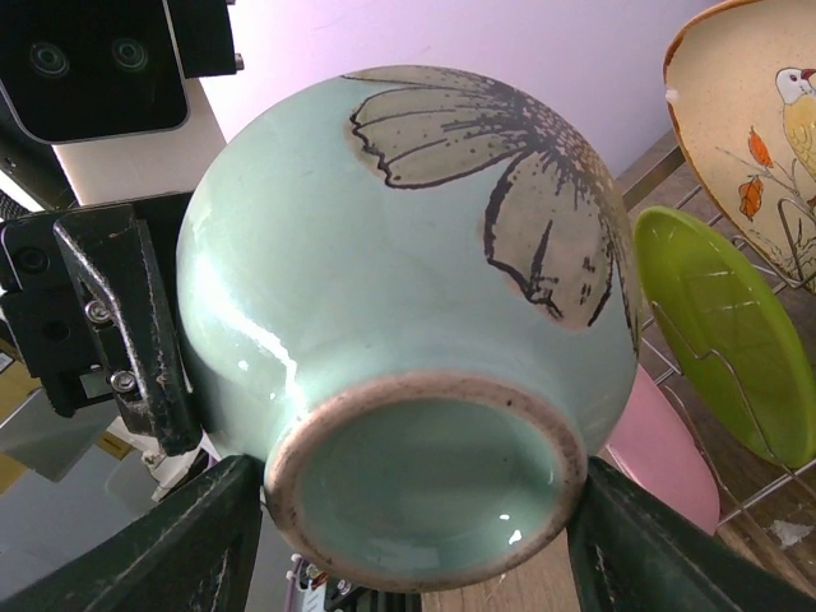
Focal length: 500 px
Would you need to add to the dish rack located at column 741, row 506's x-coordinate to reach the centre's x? no
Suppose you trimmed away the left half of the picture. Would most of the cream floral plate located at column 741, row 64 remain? yes
